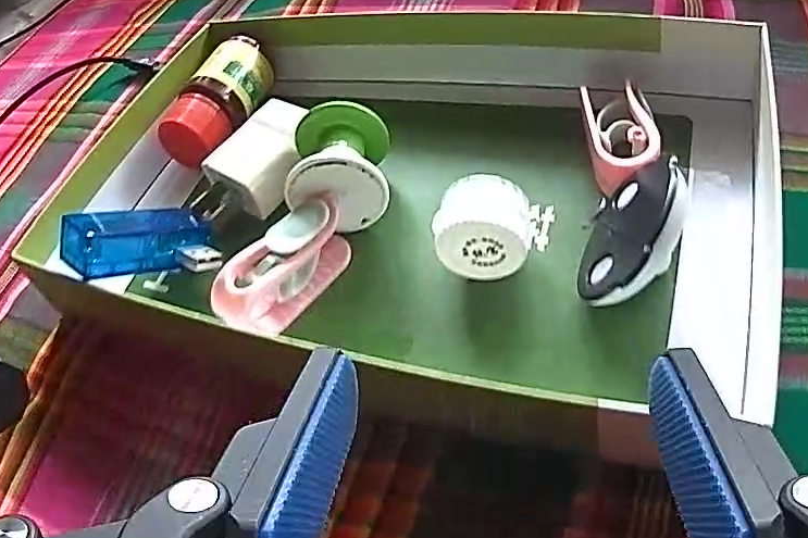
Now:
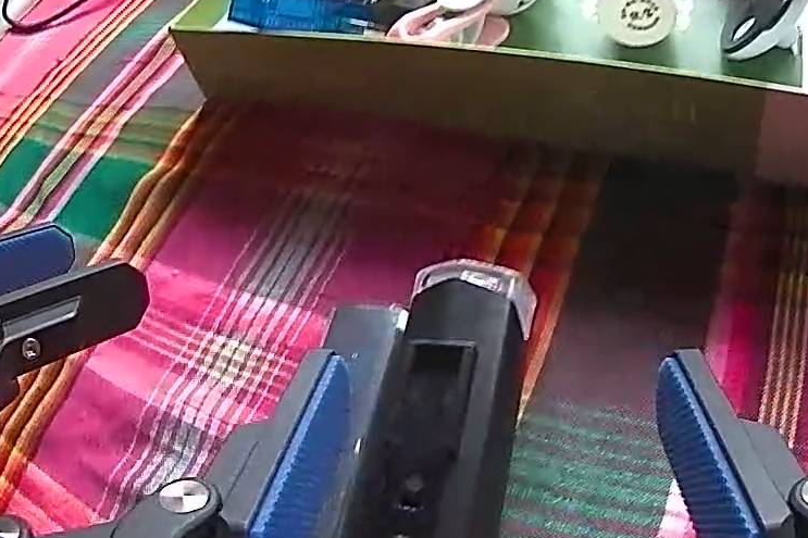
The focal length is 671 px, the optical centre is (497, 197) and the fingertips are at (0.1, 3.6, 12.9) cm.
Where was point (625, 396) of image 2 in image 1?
out of view
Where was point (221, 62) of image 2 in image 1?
[61, 295]
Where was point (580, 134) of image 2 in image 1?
[411, 414]
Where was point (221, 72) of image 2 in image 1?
[64, 302]
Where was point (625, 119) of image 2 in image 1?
[454, 412]
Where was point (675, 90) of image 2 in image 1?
[502, 401]
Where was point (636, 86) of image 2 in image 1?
[454, 395]
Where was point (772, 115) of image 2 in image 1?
[608, 427]
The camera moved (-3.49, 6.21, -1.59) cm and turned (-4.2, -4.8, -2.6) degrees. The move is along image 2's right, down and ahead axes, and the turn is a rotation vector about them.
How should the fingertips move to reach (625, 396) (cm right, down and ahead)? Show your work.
In image 1: out of view, so can't triangulate
Estimated depth ≈ 14.6 cm
Right of the camera ≈ 2.9 cm
Down from the camera ≈ 4.5 cm
From the fingertips = (right, down, depth) − fingertips = (2.9, 4.5, 14.6) − (0.1, 3.6, 12.9) = (2.8, 0.9, 1.7) cm
Between the fingers? maybe
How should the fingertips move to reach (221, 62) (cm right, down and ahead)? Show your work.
In image 1: (61, 295)
Lens distortion: too large to triangulate
Estimated depth ≈ 22.6 cm
Right of the camera ≈ -10.1 cm
Down from the camera ≈ -4.9 cm
From the fingertips = (right, down, depth) − fingertips = (-10.1, -4.9, 22.6) − (0.1, 3.6, 12.9) = (-10.2, -8.5, 9.7) cm
Between the fingers? no
